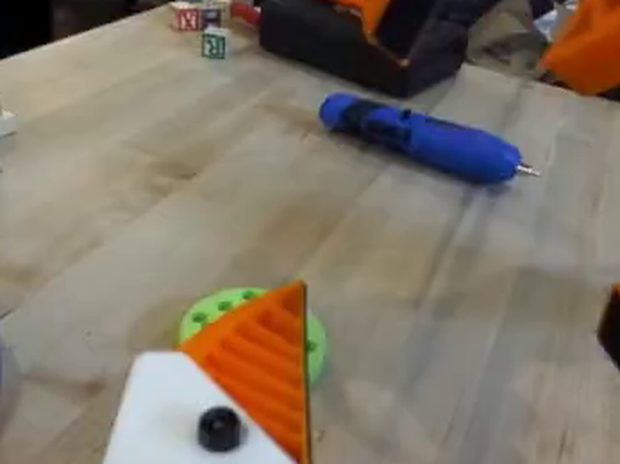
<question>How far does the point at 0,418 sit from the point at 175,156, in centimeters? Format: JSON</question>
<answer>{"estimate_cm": 31.6}</answer>
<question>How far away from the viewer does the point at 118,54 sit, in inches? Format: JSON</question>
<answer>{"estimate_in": 31.4}</answer>
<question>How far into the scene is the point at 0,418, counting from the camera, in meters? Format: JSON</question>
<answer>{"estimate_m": 0.335}</answer>
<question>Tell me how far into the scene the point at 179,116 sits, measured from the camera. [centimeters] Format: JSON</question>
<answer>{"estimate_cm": 67.1}</answer>
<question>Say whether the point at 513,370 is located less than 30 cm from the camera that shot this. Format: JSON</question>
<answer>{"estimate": false}</answer>
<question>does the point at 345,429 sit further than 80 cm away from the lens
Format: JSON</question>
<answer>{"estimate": false}</answer>
